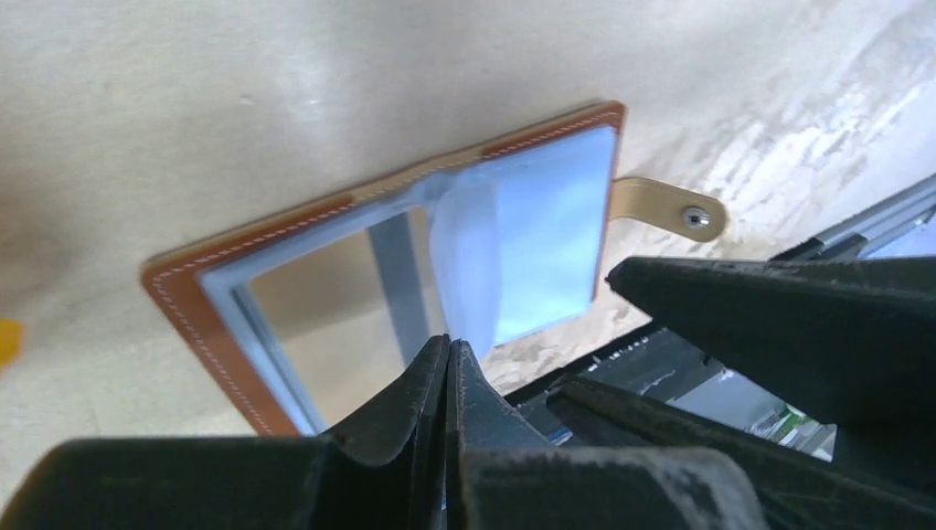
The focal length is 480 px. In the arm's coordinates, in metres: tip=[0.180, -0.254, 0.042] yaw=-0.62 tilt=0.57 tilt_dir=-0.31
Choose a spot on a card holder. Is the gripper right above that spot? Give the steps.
Card holder: at (453, 248)
Where the gripper would land: (408, 292)
Gap right in the picture: about 0.017 m
Gap up in the picture: about 0.014 m
Picture right, in the arm's axes = (cos(yaw), sin(yaw)) = (cos(-0.62), sin(-0.62)) = (0.814, -0.581)
Picture up, in the arm's axes = (-sin(yaw), cos(yaw)) = (0.581, 0.814)
Move = gap right * picture right + gap up * picture up = 0.017 * (0.814, -0.581) + 0.014 * (0.581, 0.814) = (0.022, 0.002) m
New position = tip + move = (0.180, -0.254) + (0.022, 0.002) = (0.202, -0.252) m
Length of the move = sqrt(0.022^2 + 0.002^2) = 0.022 m
Lined up (within 0.02 m)? 0.022 >= 0.02, so no
